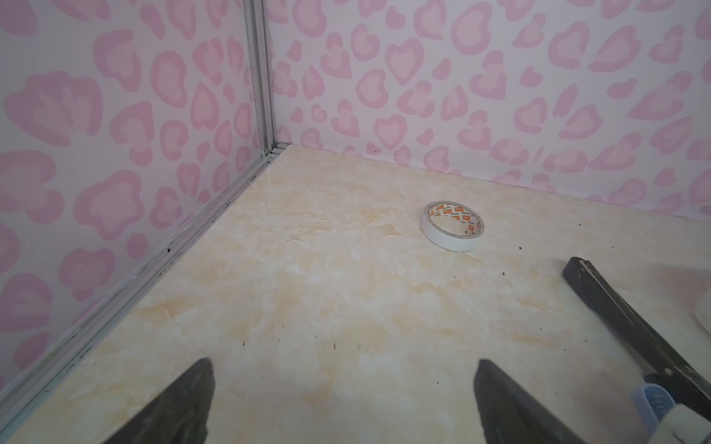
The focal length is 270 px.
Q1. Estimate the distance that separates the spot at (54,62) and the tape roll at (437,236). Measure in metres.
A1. 0.484

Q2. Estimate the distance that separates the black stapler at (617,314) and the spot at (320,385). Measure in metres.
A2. 0.346

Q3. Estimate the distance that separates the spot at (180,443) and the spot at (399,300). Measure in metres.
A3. 0.283

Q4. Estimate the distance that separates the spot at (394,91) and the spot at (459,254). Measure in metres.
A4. 0.341

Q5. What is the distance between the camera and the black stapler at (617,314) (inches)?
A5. 13.0

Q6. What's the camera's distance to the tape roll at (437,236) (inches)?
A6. 16.4

